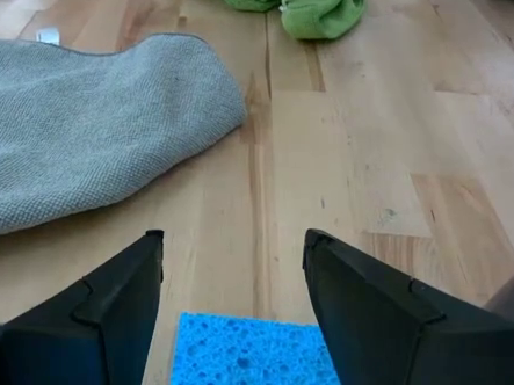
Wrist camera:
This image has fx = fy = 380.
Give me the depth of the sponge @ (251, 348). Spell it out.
one hundred fifty-eight millimetres
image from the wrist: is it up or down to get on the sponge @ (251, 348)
down
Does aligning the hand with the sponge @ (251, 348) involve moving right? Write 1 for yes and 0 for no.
1
